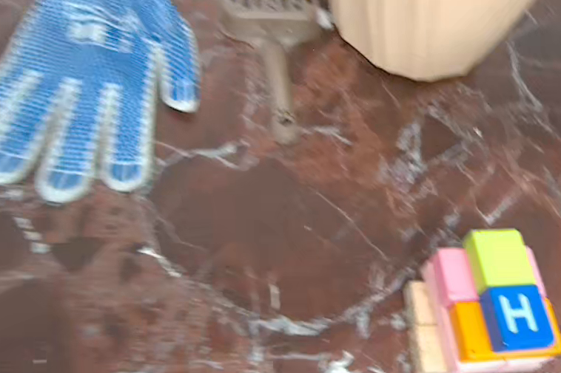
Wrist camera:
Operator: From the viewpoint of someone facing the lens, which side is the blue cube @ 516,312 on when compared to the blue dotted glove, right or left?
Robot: left
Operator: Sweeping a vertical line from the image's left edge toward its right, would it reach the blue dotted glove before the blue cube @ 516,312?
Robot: yes
